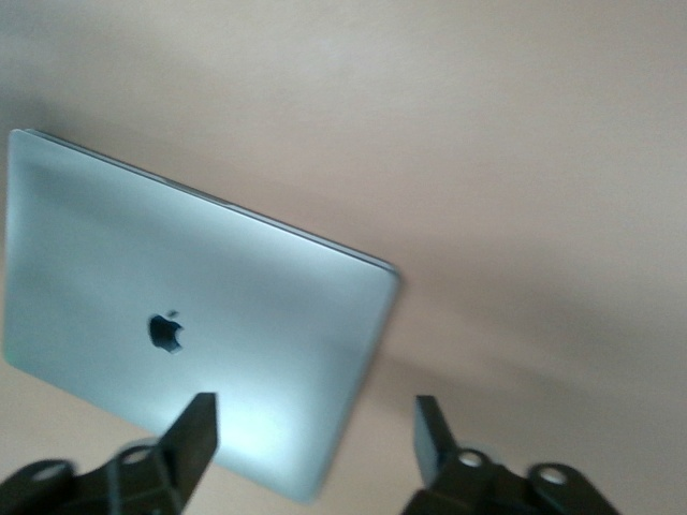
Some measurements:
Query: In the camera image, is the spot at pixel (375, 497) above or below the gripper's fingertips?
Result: The spot at pixel (375, 497) appears below the gripper's fingertips in the camera image.
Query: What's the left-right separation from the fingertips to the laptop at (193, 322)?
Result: About 4.1 inches to the left, I think.
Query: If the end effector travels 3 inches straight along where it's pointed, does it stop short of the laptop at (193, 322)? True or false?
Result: True.
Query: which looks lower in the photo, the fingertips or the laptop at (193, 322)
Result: In the photo, the fingertips appear lower than the laptop at (193, 322).
